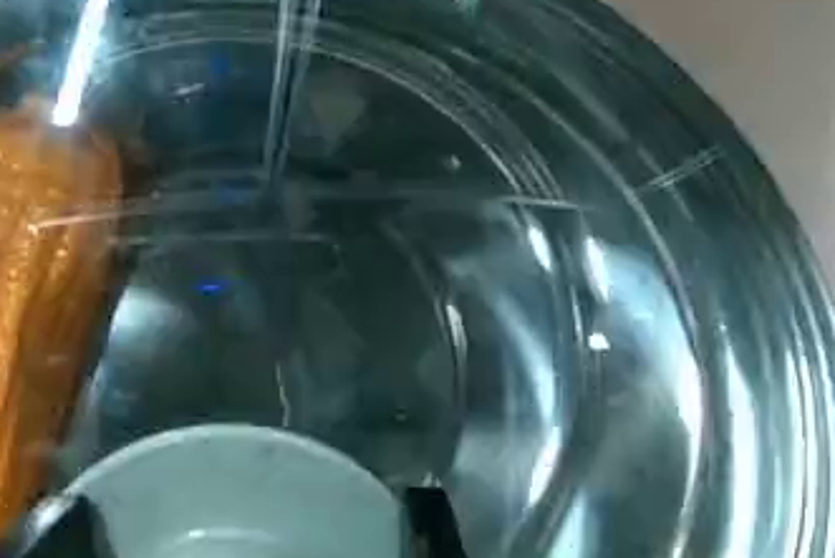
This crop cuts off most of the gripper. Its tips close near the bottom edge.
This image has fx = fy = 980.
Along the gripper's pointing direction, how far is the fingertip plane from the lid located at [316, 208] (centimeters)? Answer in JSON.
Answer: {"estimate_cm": 12.3}
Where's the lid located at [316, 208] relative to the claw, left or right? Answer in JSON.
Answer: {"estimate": "right"}
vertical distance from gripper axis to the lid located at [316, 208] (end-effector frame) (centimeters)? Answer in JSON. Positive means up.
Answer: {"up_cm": 3.8}
